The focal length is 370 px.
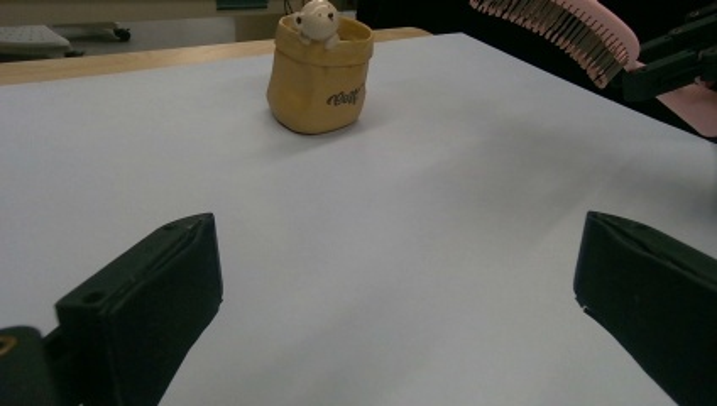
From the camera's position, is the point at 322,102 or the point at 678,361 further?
the point at 322,102

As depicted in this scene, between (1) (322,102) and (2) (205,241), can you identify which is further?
(1) (322,102)

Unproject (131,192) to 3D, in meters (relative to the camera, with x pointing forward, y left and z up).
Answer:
(0.226, 0.141, 0.007)

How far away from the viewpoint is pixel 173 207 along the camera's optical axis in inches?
8.77

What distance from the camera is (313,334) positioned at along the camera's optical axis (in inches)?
6.96

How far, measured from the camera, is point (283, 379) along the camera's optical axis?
6.24 inches

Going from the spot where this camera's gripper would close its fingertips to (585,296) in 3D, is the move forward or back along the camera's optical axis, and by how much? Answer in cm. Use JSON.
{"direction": "back", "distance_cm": 2.7}

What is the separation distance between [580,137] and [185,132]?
39.6cm

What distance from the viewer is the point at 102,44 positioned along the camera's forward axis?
5.514 feet

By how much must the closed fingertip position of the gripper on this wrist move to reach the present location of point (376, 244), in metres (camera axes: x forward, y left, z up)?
(0.115, -0.001, -0.018)

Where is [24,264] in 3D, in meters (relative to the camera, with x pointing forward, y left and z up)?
(0.178, 0.163, -0.030)

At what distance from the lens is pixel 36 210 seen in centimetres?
20.4

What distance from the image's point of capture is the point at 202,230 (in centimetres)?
8.0

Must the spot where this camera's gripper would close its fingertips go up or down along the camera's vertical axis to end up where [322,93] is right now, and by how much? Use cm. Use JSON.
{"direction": "up", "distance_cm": 9.2}

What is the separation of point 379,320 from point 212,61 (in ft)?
1.10

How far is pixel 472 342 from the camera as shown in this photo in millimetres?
188

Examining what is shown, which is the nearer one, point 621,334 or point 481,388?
point 621,334

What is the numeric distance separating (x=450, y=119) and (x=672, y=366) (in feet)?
1.10

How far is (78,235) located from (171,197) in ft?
0.17

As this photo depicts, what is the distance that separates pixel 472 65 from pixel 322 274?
43.7 cm

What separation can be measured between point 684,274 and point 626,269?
1.1 centimetres

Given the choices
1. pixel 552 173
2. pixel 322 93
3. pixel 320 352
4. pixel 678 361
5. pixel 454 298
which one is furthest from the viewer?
pixel 552 173

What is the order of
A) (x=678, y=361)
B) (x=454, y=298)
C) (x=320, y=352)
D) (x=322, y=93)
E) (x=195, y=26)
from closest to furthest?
(x=678, y=361) < (x=320, y=352) < (x=454, y=298) < (x=322, y=93) < (x=195, y=26)

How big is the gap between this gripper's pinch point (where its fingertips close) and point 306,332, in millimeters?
91

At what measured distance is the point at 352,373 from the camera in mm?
166

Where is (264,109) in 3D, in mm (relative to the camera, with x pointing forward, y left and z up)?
(331, 85, 85)

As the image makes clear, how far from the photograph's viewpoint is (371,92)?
1.303 feet
